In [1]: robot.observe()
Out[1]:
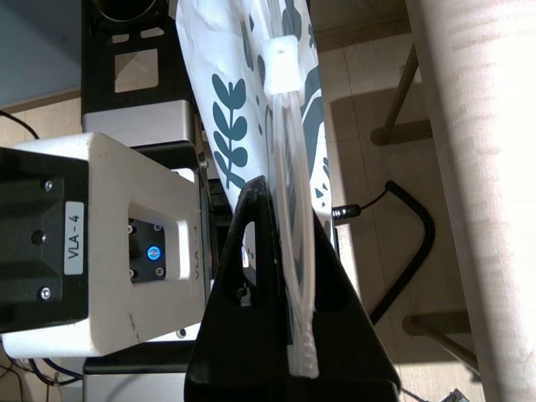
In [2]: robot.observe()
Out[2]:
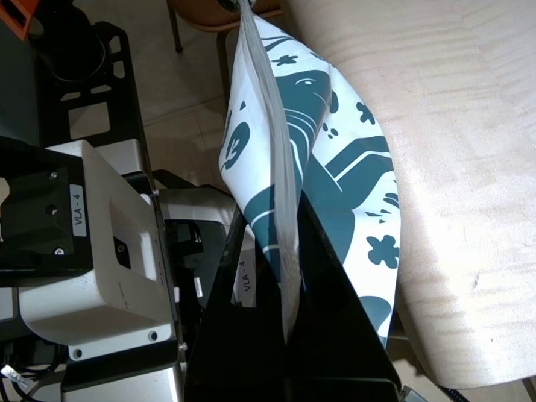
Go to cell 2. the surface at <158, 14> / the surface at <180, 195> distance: 89.4 cm
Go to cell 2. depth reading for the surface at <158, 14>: 142.2 cm
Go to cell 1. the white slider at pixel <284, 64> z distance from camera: 9.5 cm
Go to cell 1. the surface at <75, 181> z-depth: 21.4 cm
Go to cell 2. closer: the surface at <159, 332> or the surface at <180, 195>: The surface at <159, 332>
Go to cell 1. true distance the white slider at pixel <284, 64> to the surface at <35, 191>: 17.8 cm
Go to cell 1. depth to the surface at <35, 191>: 20.8 cm
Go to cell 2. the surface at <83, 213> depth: 27.8 cm
